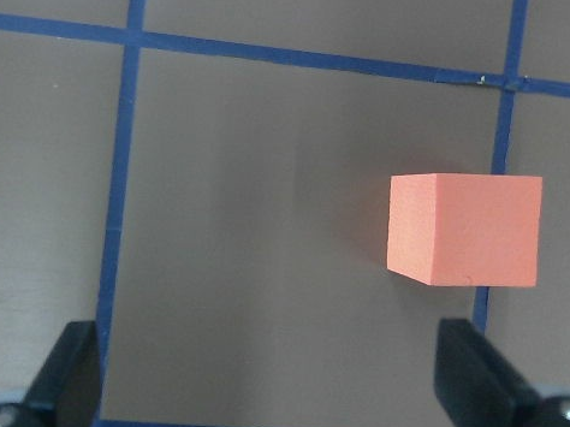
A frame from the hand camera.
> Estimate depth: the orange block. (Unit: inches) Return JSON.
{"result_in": 11.8}
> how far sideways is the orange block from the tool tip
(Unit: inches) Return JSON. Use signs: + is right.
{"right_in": 4.4}
